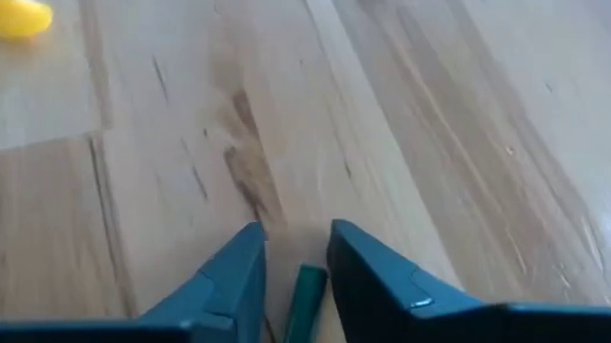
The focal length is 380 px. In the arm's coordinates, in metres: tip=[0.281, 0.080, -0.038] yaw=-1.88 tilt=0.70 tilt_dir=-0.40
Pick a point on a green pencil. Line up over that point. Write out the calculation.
Green pencil: at (301, 304)
Spot straight below the gripper: (291, 237)
Offset right in the picture ≈ -0.002 m
Offset up in the picture ≈ -0.017 m
Picture right, in the arm's axes = (cos(yaw), sin(yaw)) = (cos(-1.88), sin(-1.88)) = (-0.304, -0.953)
Picture up, in the arm's axes = (-sin(yaw), cos(yaw)) = (0.953, -0.304)
Move = offset right × picture right + offset up × picture up = -0.002 × (-0.304, -0.953) + (-0.017) × (0.953, -0.304) = (-0.016, 0.007) m
Goal = tip + move = (0.281, 0.080) + (-0.016, 0.007) = (0.265, 0.087) m
Distance to move = √((-0.016)² + 0.007²) = 0.017 m
Already lined up (within 0.02 m)? 0.017 < 0.02, so yes
